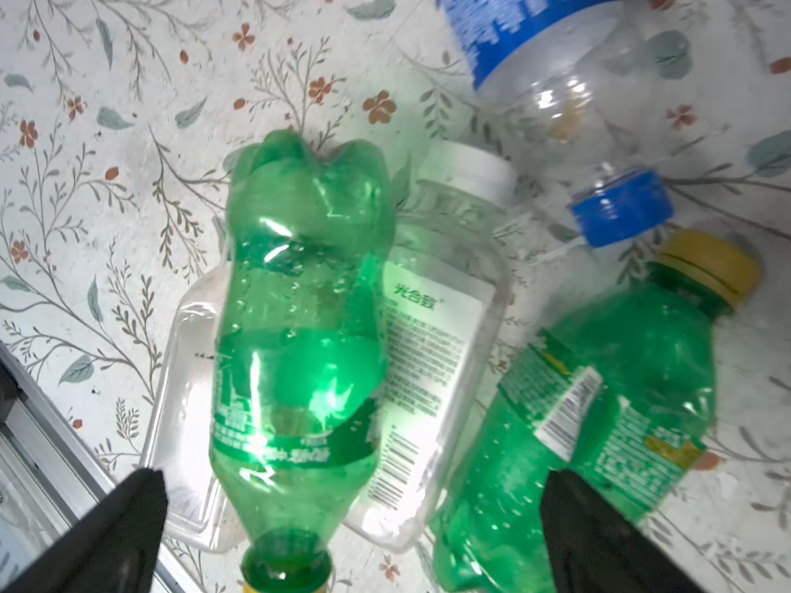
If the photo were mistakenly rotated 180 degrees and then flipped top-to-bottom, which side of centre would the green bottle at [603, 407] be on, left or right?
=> Left.
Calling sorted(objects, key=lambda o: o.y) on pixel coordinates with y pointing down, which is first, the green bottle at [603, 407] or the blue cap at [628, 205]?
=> The blue cap.
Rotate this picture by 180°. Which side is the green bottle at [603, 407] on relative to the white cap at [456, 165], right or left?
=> Left.
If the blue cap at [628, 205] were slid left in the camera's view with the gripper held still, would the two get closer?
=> Yes.
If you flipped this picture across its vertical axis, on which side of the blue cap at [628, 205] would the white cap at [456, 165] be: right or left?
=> Right.
